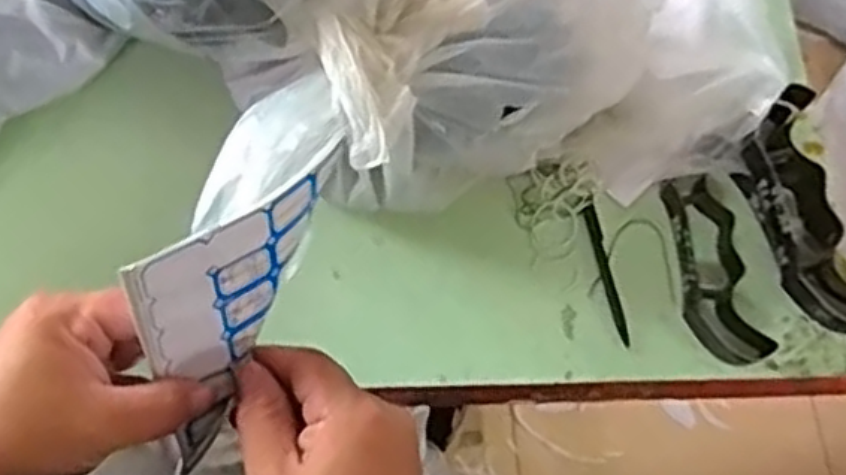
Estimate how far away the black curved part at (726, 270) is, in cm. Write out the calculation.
Opposite edges: (679, 178), (743, 366)
Actual size across the line of sight ~ 17.6 cm
Size in pixels = sqrt((743 - 679)**2 + (366 - 178)**2) = 199 px
Focal length ~ 920 px
Distance from the camera = focal length * actual size / size in pixels = 920 * 17.6 / 199 = 81.4 cm
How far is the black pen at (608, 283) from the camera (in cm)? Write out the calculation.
Opposite edges: (586, 199), (627, 348)
Actual size across the line of sight ~ 13.9 cm
Size in pixels = sqrt((627 - 586)**2 + (348 - 199)**2) = 155 px
Distance from the camera = focal length * actual size / size in pixels = 920 * 13.9 / 155 = 82.5 cm
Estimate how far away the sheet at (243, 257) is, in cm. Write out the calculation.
Opposite edges: (119, 277), (340, 138)
Actual size across the line of sight ~ 11.1 cm
Size in pixels = sqrt((340 - 119)**2 + (277 - 138)**2) = 261 px
Distance from the camera = focal length * actual size / size in pixels = 920 * 11.1 / 261 = 39.1 cm
